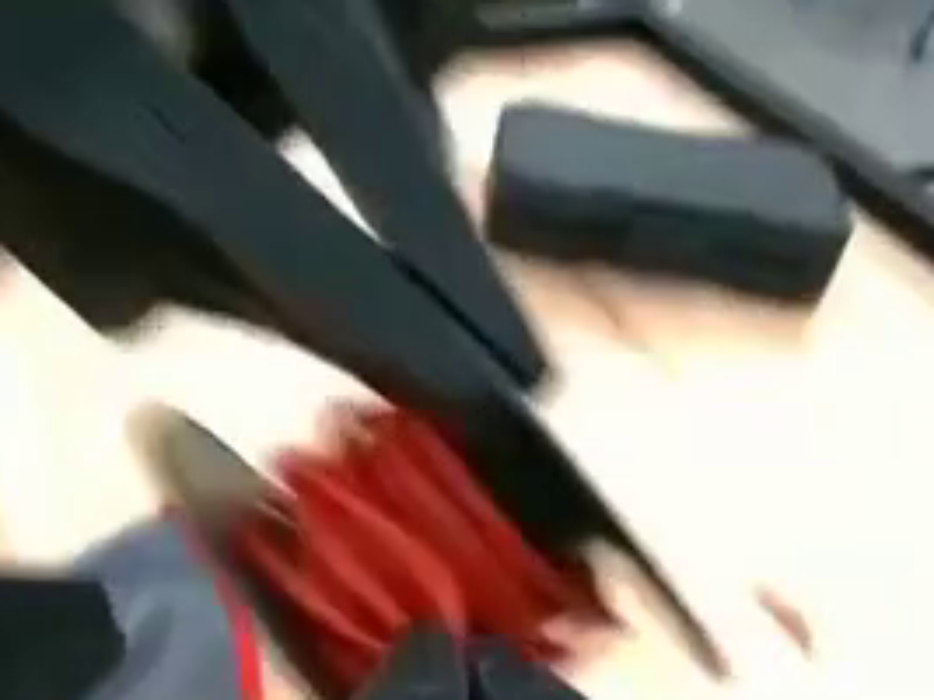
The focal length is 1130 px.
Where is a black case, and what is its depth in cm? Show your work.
Position in the image: (690, 204)
Endpoints: (493, 168), (848, 231)
Apparent size = √((848 - 493)² + (231 - 168)²) = 361 px
Actual size ≈ 15.7 cm
Depth = focal length × actual size / apparent size = 1130 × 15.7 / 361 = 49.1 cm
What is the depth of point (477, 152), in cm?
58.2
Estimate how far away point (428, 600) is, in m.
0.118
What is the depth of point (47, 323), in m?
0.445
